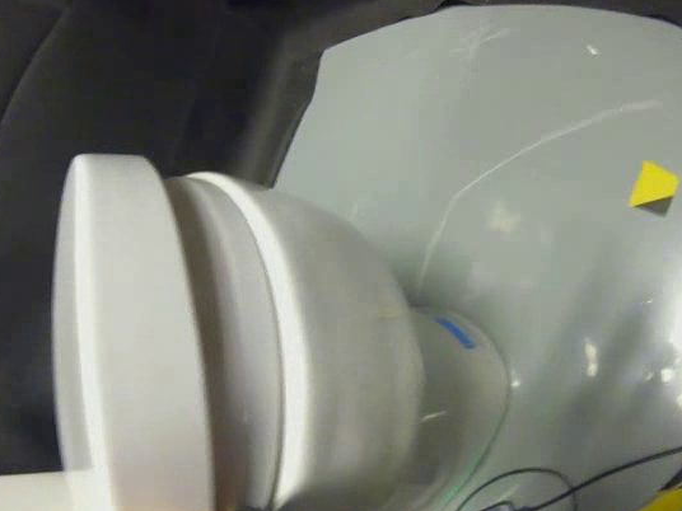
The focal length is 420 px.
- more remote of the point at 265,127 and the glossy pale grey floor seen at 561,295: point at 265,127
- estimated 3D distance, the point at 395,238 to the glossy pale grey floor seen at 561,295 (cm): 25
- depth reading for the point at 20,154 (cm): 55
